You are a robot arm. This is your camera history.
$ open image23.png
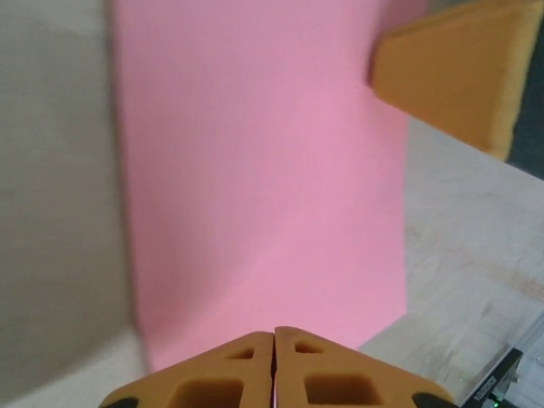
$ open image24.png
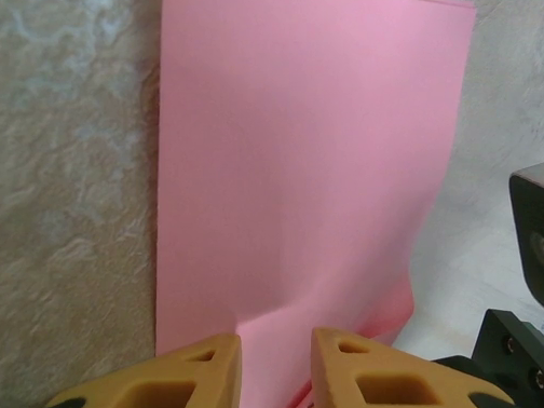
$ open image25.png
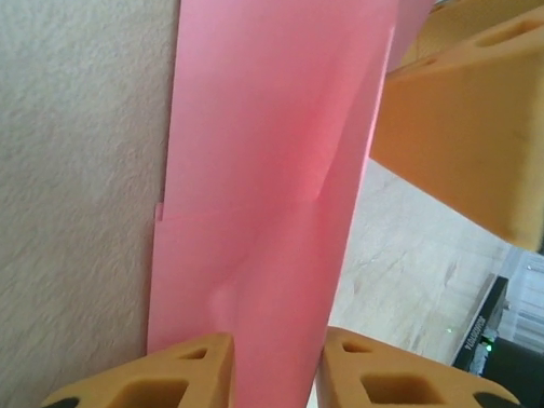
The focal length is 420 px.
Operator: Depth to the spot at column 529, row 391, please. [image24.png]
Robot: 12.6 cm.
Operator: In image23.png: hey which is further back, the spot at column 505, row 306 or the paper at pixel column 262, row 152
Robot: The spot at column 505, row 306.
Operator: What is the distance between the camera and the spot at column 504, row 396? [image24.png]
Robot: 6.3 cm.
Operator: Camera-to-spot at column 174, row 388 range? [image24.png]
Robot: 7.2 cm.
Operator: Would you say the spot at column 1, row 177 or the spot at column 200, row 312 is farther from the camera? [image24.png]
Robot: The spot at column 200, row 312.
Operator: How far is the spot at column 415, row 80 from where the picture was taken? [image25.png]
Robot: 7.7 cm.
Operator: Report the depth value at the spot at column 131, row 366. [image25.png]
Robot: 7.5 cm.
